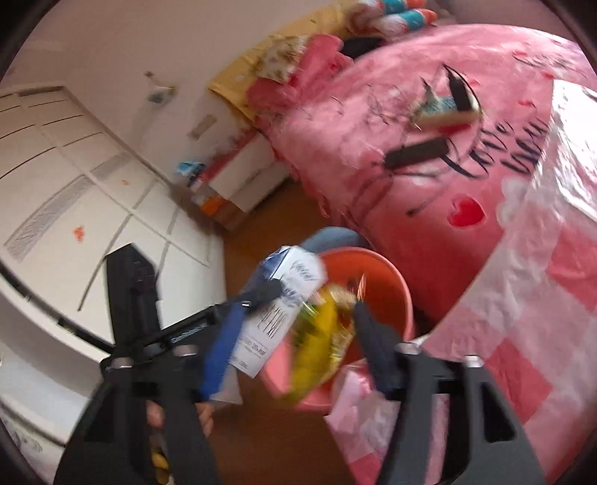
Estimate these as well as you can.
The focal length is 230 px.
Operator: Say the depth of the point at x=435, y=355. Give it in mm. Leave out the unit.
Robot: 122
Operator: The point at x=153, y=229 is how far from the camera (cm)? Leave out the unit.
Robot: 122.9
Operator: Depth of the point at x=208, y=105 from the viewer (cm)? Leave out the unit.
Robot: 150.2
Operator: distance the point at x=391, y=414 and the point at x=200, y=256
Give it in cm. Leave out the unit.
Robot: 157.6
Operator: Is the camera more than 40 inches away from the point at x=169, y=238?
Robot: Yes.
